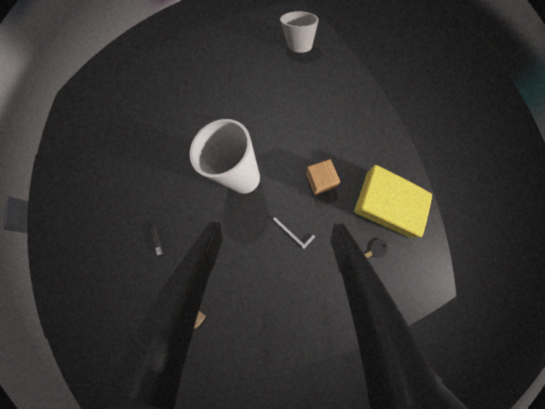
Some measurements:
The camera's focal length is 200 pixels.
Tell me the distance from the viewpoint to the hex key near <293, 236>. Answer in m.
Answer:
0.277 m
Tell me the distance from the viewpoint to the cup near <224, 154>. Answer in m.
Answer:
0.261 m
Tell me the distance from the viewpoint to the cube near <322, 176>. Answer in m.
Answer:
0.258 m
